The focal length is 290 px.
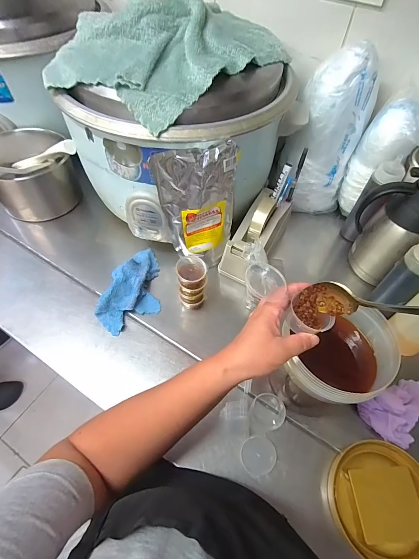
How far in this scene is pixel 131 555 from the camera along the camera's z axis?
169 millimetres

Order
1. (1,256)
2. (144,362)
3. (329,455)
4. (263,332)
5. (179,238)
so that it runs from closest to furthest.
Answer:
(263,332) < (329,455) < (144,362) < (179,238) < (1,256)

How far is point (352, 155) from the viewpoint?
0.610 meters

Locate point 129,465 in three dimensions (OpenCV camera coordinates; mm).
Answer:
(-78, 182, 283)

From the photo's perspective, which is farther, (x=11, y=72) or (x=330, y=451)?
(x=11, y=72)

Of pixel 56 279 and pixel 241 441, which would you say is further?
pixel 56 279

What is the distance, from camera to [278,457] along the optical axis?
0.413 m

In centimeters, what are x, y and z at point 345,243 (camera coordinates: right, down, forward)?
(32.7, -8.6, 68.2)

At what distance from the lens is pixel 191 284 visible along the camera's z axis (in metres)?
0.510

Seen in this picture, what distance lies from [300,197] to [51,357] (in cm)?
61.8

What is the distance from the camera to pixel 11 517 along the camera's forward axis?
0.649 feet

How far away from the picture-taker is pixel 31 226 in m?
0.680

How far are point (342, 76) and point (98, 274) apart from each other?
2.416 ft

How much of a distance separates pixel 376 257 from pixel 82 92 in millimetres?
597

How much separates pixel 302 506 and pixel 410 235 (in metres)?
0.464

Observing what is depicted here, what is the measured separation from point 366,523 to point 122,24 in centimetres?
77.9

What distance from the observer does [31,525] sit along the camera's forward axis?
0.650 feet

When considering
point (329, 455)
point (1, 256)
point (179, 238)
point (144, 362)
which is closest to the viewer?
point (329, 455)

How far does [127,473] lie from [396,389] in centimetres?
42.5

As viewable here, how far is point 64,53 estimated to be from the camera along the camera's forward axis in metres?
0.470

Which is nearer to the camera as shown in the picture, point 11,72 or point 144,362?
point 144,362

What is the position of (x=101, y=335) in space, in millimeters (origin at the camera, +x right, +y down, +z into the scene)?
(-191, 101, 519)

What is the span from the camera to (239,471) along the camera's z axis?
0.407 metres
